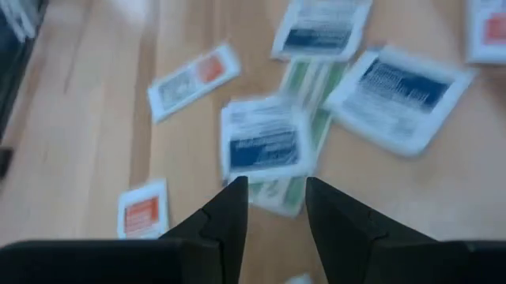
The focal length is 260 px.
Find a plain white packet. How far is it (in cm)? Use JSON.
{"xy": [392, 99], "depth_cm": 12.7}
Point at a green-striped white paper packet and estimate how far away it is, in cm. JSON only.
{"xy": [311, 79], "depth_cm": 14.5}
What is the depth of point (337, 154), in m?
0.12
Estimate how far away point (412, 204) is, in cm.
10.8
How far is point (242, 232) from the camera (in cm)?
8.7
